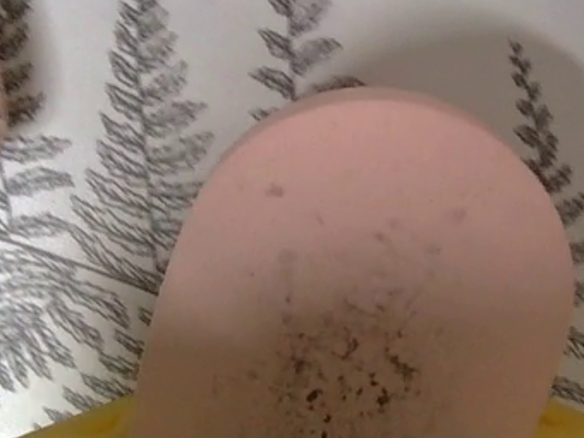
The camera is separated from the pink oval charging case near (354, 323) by 6.5 centimetres.
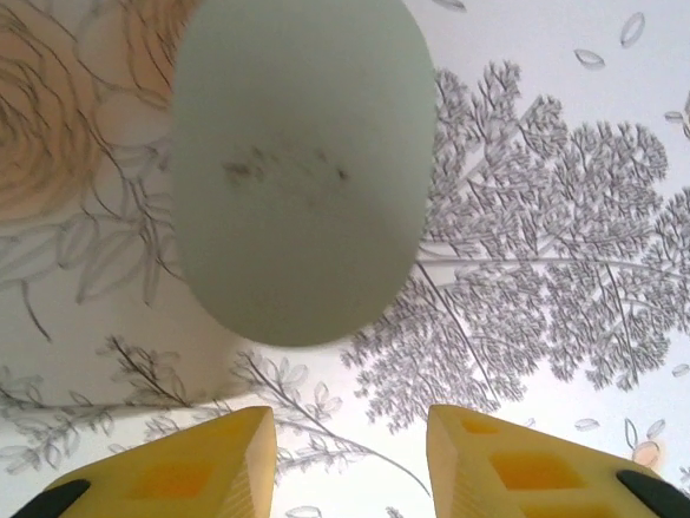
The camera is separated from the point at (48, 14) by 7.7 centimetres.
